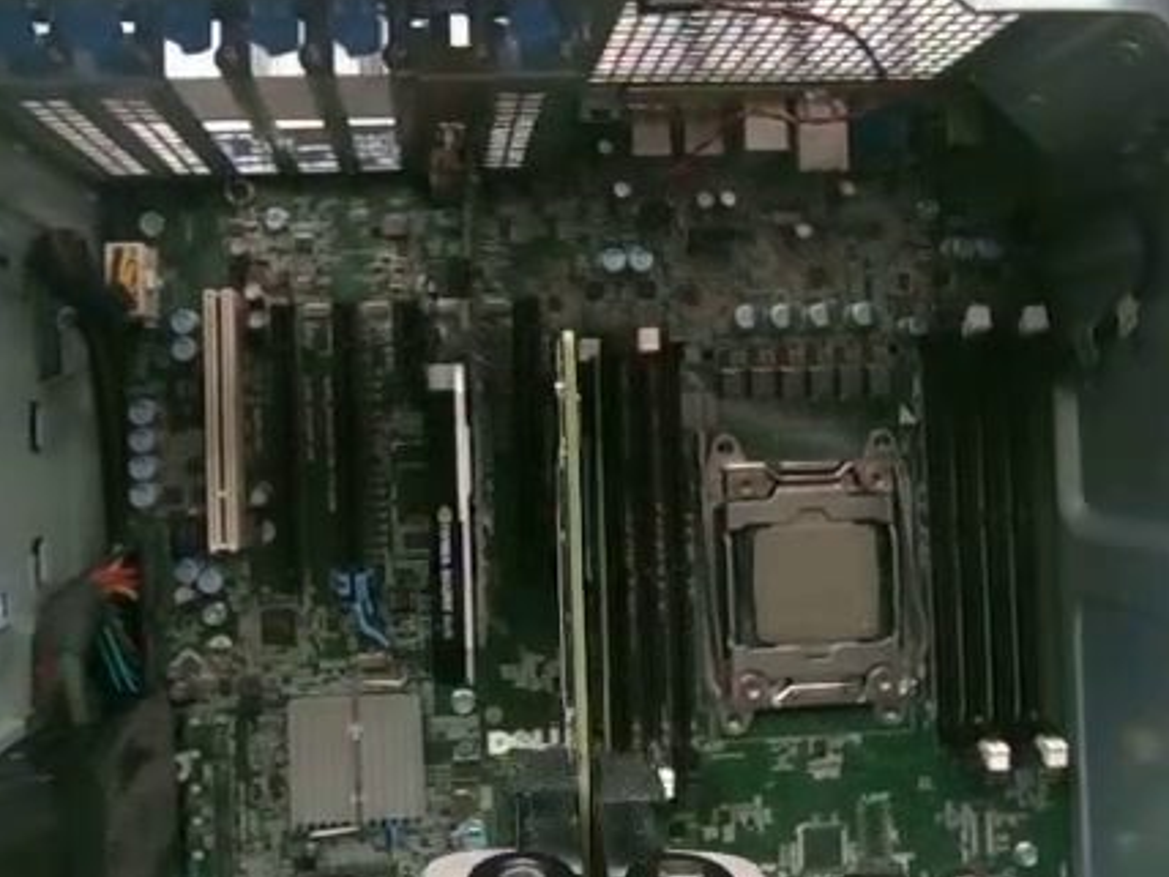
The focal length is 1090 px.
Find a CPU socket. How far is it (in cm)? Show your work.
Pixel: (804, 536)
Opposite edges: (806, 464), (818, 707)
Apparent size = sqrt((818 - 806)**2 + (707 - 464)**2) = 243 px
True size ~ 8.3 cm
Depth = focal length * true size / apparent size = 1090 * 8.3 / 243 = 37.2 cm
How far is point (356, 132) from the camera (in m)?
0.319
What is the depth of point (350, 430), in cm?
36.6
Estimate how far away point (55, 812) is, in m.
0.245
